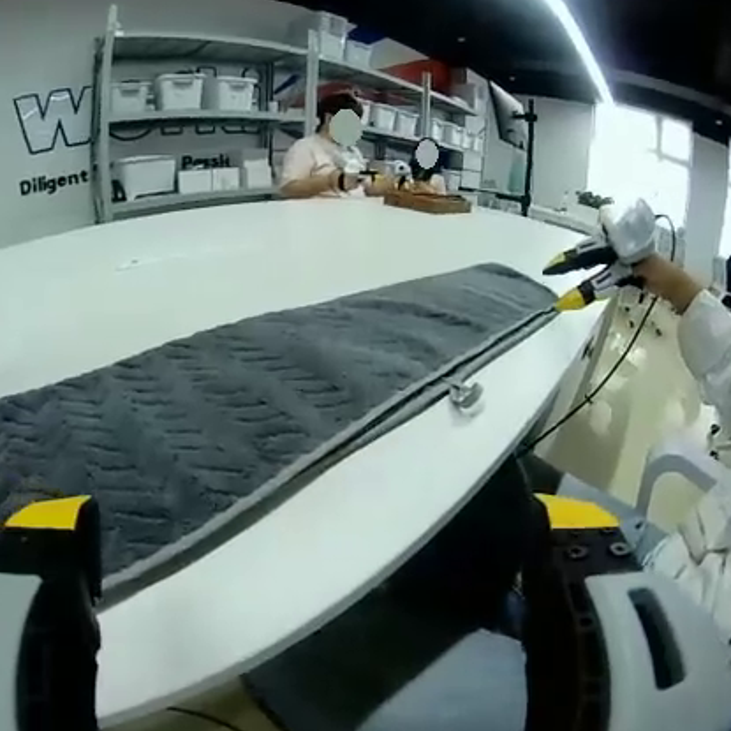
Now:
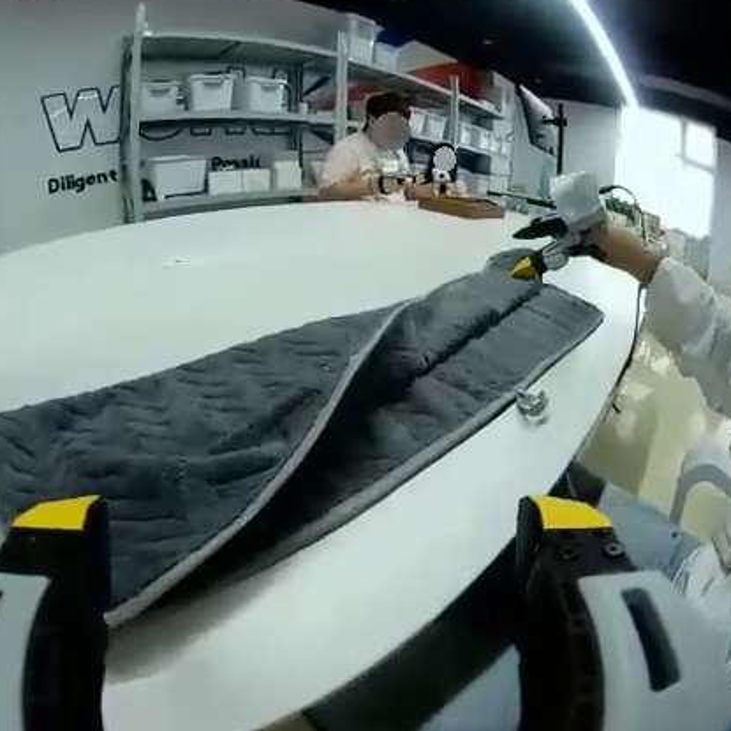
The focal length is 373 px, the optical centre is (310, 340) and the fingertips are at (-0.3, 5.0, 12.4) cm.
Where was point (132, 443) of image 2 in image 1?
[67, 434]
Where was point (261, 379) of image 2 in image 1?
[191, 374]
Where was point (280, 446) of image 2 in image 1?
[203, 435]
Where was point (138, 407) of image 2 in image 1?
[77, 402]
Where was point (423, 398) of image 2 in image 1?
[354, 388]
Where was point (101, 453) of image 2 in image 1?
[40, 444]
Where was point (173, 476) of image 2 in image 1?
[100, 464]
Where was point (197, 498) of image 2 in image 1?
[121, 483]
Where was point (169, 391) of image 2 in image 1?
[104, 387]
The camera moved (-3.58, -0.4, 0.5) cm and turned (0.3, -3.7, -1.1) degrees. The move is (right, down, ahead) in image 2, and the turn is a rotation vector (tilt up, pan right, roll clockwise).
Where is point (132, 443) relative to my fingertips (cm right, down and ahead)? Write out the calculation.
Same point in image 1: (67, 434)
Lens distortion: too large to triangulate
Depth ≈ 20.0 cm
Right of the camera ≈ -10.7 cm
Down from the camera ≈ 6.2 cm
From the fingertips = (right, down, depth) - fingertips = (-10.7, 6.2, 20.0) - (-0.3, 5.0, 12.4) = (-10.4, 1.2, 7.6) cm
Would closing now pinch that exact spot? no
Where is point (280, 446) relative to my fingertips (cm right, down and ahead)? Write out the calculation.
Same point in image 1: (203, 435)
Lens distortion: too large to triangulate
Depth ≈ 20.4 cm
Right of the camera ≈ -1.7 cm
Down from the camera ≈ 6.0 cm
From the fingertips = (right, down, depth) - fingertips = (-1.7, 6.0, 20.4) - (-0.3, 5.0, 12.4) = (-1.4, 1.0, 8.0) cm
Would closing now pinch that exact spot? no
